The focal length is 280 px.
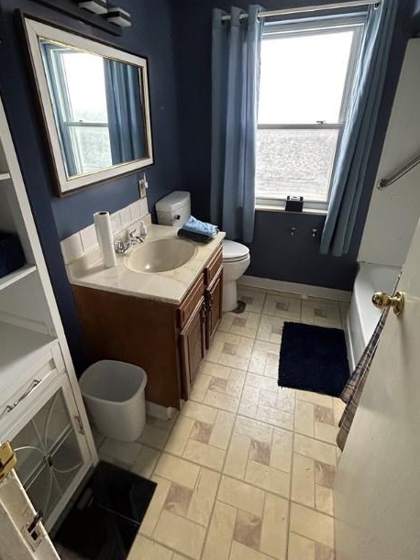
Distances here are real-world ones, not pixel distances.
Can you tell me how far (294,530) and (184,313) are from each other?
38.1 inches

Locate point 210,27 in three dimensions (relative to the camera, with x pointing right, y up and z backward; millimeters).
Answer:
(3, 1771, -1806)

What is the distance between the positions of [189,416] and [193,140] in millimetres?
1969

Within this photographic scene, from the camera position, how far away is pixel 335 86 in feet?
6.18

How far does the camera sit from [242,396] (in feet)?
5.82

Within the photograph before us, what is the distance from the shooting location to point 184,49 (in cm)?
191

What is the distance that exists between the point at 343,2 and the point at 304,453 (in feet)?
8.34

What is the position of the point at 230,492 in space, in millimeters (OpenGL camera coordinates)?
(88, -930, -1366)

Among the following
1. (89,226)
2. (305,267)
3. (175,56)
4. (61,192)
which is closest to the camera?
(61,192)

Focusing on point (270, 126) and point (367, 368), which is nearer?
point (367, 368)

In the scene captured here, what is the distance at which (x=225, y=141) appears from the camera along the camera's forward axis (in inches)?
81.0

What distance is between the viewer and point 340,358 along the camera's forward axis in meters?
2.03

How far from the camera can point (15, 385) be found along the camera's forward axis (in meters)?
0.94

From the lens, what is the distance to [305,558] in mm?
1198

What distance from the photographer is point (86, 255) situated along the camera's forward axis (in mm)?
1392

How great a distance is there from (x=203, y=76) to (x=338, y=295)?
211 centimetres

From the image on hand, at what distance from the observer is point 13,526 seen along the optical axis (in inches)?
19.5

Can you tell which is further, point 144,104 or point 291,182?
point 291,182

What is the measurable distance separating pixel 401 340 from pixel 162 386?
1.13 metres

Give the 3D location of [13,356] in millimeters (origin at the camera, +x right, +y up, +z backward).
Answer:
(-687, -257, -1000)

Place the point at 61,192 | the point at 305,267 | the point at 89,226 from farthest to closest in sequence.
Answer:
the point at 305,267, the point at 89,226, the point at 61,192

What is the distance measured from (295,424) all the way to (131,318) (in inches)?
42.0

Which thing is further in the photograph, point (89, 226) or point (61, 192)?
point (89, 226)
